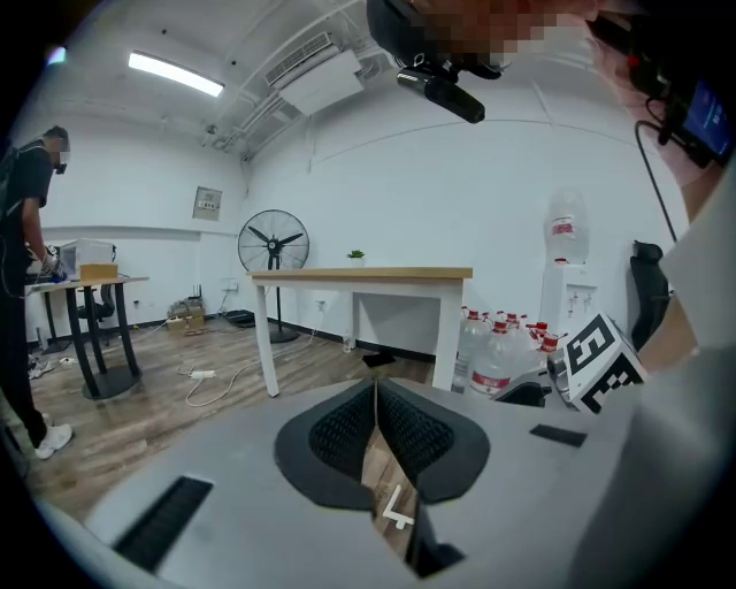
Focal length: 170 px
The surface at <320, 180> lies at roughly one hundred seventy-two centimetres from the camera.
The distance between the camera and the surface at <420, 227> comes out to one hundred thirty-two centimetres.
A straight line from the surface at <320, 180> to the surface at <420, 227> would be one hundred thirty centimetres long.
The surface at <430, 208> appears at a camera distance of one hundred twenty-six centimetres.
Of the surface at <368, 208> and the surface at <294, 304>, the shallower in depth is the surface at <368, 208>.
